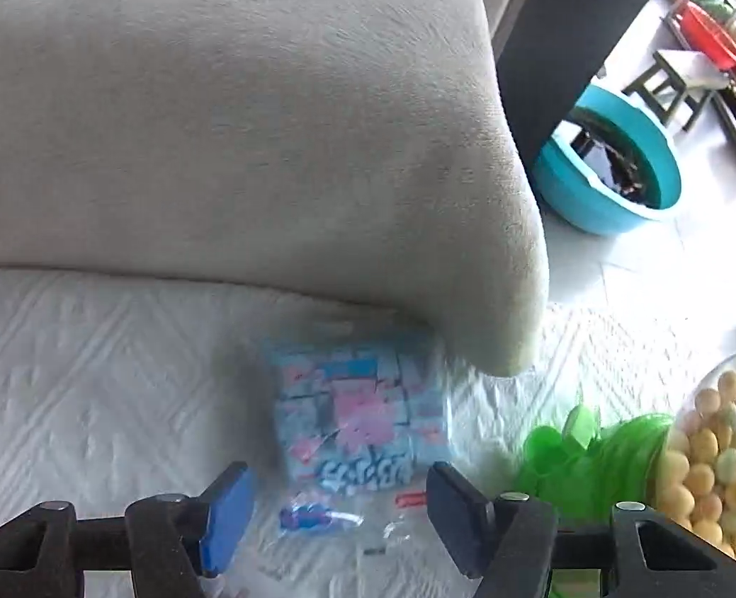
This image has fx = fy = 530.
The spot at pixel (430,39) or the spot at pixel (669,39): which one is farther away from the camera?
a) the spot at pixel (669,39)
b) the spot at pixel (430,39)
a
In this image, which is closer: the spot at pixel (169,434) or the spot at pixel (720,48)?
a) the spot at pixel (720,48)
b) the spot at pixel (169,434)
b
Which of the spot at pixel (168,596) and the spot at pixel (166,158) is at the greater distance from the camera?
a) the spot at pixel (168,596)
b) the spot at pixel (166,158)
b
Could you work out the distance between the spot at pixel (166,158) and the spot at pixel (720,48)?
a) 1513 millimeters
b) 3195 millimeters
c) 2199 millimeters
c
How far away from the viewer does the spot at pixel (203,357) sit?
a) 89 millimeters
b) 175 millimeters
b
